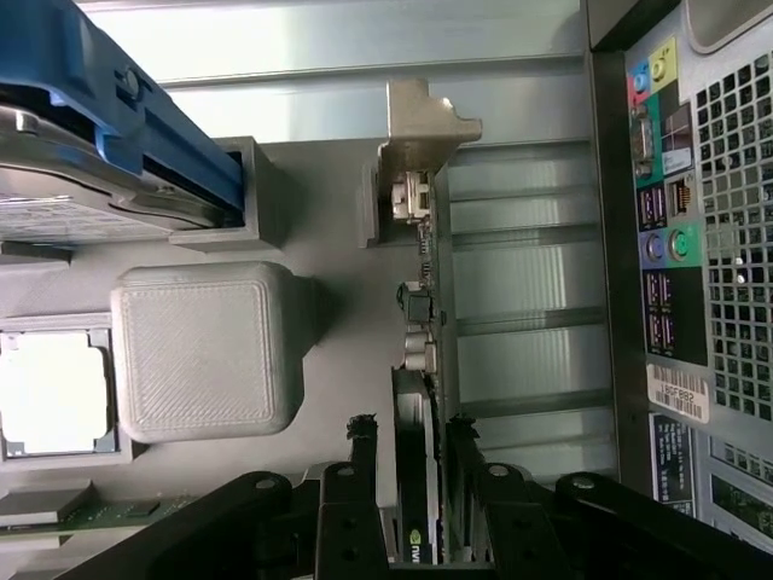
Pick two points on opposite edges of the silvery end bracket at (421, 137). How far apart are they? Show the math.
True span ≈ 1.9 cm
Edges: (389, 135), (475, 141)
Span in pixels = sqrt((475 - 389)^2 + (141 - 135)^2) = 86 px
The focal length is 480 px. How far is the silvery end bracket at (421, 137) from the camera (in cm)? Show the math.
Depth = focal length * true span / span in pixels = 480 * 1.9 / 86 = 10.6 cm
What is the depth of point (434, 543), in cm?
14.2
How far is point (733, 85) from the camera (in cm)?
14.9
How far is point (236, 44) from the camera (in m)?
0.217
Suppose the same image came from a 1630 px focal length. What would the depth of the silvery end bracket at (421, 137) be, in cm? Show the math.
Depth = focal length * true span / span in pixels = 1630 * 1.9 / 86 = 36.0 cm
